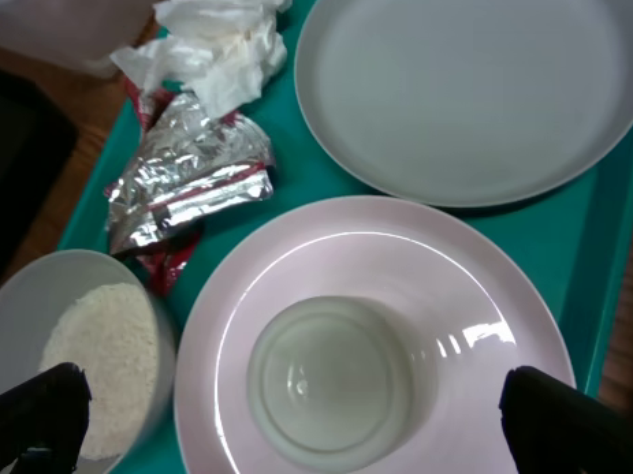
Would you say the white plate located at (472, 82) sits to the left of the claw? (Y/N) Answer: N
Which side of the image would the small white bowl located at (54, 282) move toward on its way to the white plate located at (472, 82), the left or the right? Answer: right
